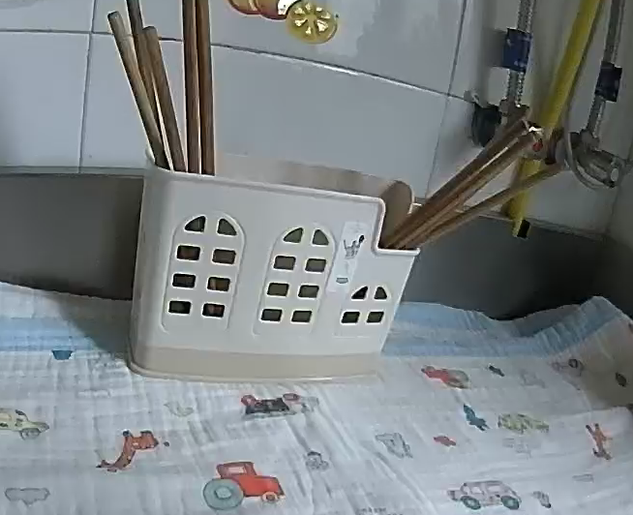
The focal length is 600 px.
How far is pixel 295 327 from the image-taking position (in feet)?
1.348

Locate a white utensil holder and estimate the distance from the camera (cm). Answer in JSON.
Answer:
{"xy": [271, 274], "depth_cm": 38.7}

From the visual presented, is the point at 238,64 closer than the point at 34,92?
No

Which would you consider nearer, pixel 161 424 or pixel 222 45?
pixel 161 424

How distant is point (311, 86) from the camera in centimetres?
50.5

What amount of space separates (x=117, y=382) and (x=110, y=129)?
0.201 meters

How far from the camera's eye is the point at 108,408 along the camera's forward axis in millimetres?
340

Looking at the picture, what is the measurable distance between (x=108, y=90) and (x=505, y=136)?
287 millimetres

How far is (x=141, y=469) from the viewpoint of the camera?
0.297 metres

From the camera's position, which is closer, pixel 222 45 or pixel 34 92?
pixel 34 92

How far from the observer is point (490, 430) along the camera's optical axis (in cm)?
43.0

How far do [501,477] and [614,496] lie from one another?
0.345ft

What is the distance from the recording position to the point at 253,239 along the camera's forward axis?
0.371 m

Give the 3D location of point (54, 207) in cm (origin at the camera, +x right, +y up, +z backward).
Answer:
(-19.3, 4.3, -42.0)

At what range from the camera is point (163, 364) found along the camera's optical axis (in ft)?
1.276

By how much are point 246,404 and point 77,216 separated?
0.634 ft

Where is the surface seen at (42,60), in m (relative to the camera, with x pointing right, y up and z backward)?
(-0.193, 0.156, -0.398)

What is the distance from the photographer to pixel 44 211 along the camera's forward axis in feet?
1.370
